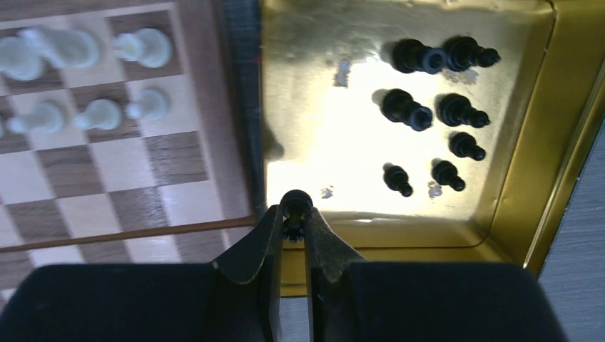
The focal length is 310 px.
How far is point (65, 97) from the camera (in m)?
0.159
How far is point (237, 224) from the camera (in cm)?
19.3
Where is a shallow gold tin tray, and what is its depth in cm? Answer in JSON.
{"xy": [332, 140], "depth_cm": 19.8}
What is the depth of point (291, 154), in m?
0.200
